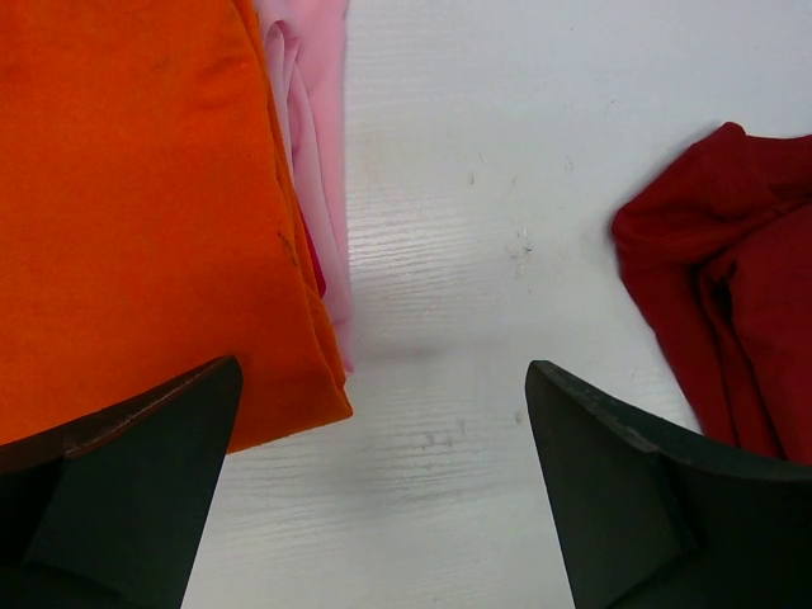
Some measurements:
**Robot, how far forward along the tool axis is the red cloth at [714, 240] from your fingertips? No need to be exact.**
97 millimeters

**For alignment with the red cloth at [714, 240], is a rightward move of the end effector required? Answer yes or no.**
yes

